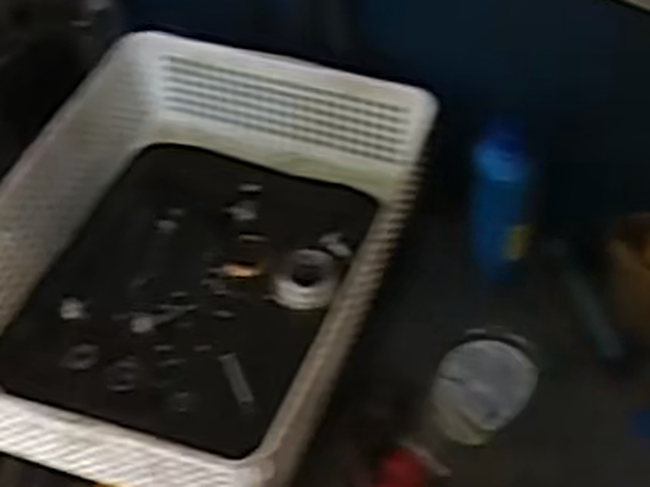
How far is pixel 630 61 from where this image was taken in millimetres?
721

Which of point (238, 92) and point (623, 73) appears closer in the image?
point (623, 73)

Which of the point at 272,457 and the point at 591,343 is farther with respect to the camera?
the point at 591,343

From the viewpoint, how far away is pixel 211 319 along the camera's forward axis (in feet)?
2.271

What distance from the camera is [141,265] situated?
2.362 ft

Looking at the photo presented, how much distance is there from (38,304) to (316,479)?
0.225 meters

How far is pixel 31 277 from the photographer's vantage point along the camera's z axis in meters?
0.717

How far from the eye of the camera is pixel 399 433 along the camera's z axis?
68.4 centimetres

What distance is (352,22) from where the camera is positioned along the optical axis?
76.1cm

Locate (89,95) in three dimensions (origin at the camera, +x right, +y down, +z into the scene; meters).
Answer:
(-0.169, -0.106, 0.737)

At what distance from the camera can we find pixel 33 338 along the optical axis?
0.683 meters

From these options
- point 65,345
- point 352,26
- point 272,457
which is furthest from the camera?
point 352,26

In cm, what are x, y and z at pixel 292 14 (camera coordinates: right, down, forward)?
(-2.5, -17.7, 79.2)

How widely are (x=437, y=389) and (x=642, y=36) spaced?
28.2 centimetres

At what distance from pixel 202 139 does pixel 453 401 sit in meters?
0.309

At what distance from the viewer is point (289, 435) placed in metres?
0.555

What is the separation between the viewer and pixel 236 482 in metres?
0.554

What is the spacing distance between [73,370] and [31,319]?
52 mm

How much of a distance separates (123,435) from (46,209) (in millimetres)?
228

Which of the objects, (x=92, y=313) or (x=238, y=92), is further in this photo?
(x=238, y=92)

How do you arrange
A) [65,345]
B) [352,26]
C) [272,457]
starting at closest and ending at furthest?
[272,457], [65,345], [352,26]

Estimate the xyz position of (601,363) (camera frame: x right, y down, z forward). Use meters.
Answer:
(0.193, 0.084, 0.716)

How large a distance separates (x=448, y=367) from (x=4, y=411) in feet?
0.928
